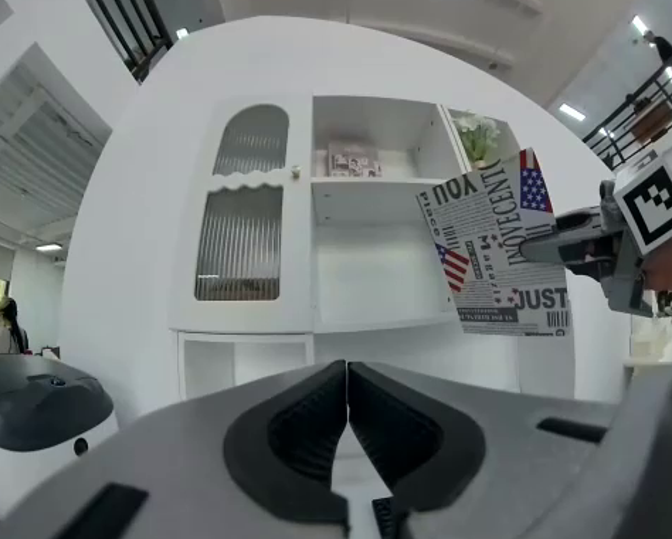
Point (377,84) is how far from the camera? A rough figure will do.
85 centimeters.
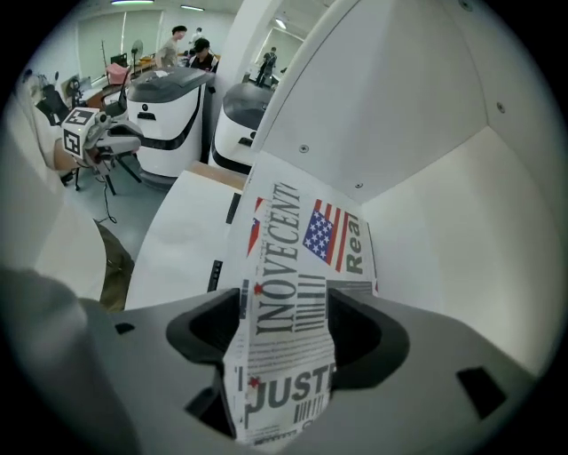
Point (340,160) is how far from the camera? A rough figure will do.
19 centimeters.
